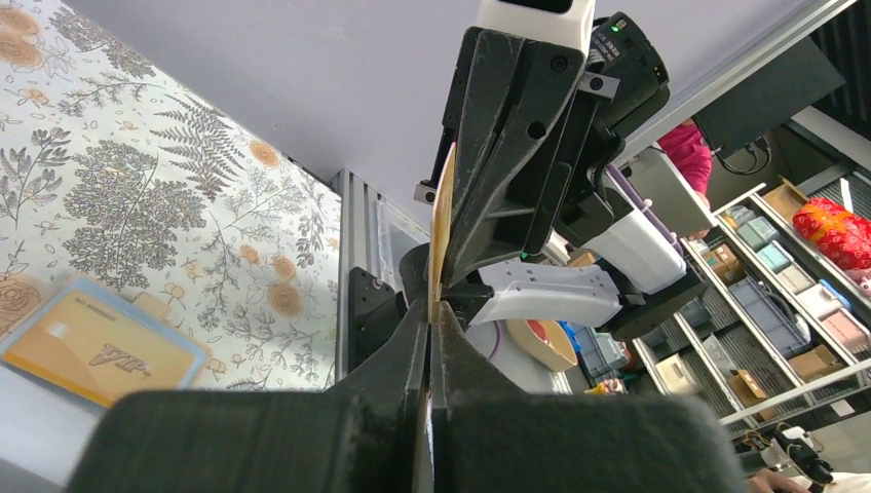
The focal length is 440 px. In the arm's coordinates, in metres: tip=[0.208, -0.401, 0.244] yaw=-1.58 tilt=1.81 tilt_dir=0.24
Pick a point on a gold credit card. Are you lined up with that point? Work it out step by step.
Gold credit card: at (85, 348)
Where the gripper would land, going straight down: below the image
Error right in the image ~ -0.081 m
Error up in the image ~ 0.078 m
Image right, in the arm's axes = (cos(yaw), sin(yaw)) = (cos(-1.58), sin(-1.58)) = (-0.009, -1.000)
Image up, in the arm's axes = (-sin(yaw), cos(yaw)) = (1.000, -0.009)
Move = error right * image right + error up * image up = -0.081 * (-0.009, -1.000) + 0.078 * (1.000, -0.009) = (0.079, 0.080) m
Goal = tip + move = (0.208, -0.401) + (0.079, 0.080) = (0.287, -0.321) m
Length of the move = sqrt(0.079**2 + 0.080**2) = 0.112 m
Lined up (within 0.02 m)? 0.112 >= 0.02, so no
